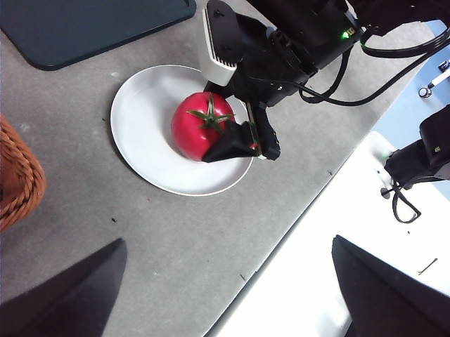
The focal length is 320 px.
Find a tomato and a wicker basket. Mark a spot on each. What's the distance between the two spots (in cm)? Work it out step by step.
Tomato: pixel (199, 119), depth ≈ 35.8 cm
Wicker basket: pixel (22, 178), depth ≈ 26.8 cm
Offset across the image ≈ 15.2 cm
Depth offset = 35.8 - 26.8 = 9.0 cm
Straight-line distance = √(offset across the image² + depth offset²) = √(15.2² + 9.0²) = 17.7 cm
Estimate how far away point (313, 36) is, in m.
0.26
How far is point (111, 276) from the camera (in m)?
0.11
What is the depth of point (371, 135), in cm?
56.8
